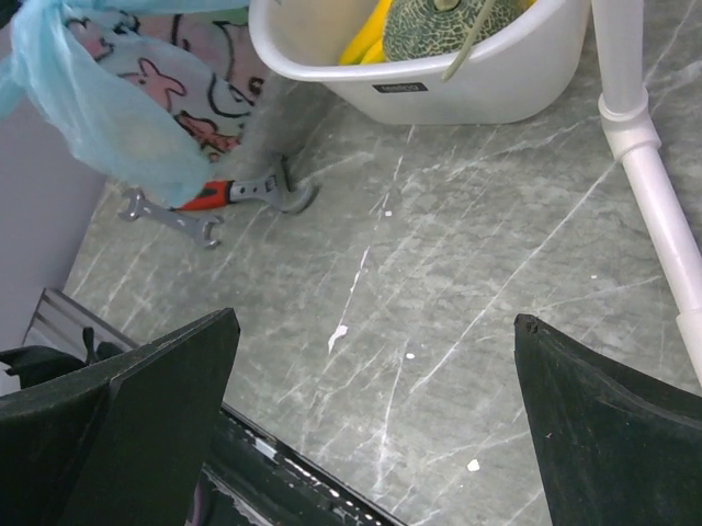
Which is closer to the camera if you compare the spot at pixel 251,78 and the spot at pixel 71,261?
spot at pixel 251,78
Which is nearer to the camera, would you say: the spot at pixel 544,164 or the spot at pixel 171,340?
spot at pixel 171,340
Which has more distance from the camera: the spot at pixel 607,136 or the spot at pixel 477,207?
spot at pixel 477,207
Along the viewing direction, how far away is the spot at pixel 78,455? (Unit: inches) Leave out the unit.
3.1
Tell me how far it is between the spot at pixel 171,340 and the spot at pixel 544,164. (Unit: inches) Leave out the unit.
14.5
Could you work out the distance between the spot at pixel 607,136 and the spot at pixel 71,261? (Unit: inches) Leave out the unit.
31.5
